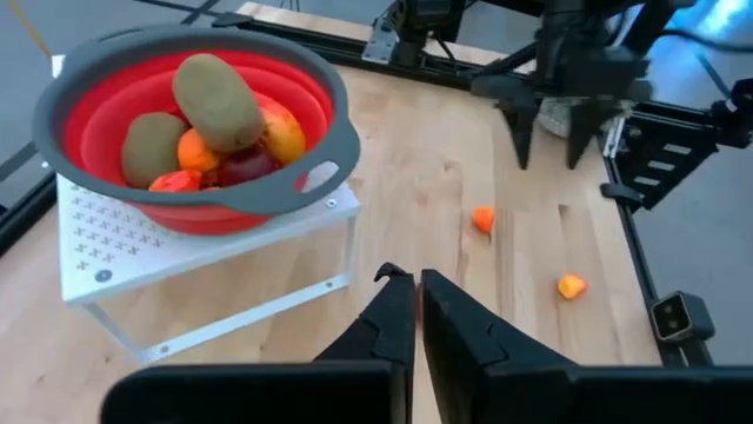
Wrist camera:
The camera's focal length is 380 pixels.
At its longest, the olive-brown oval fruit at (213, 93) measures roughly 0.068 m.
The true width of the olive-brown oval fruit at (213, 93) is 0.045 m.
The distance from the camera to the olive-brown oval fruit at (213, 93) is 0.245 m.
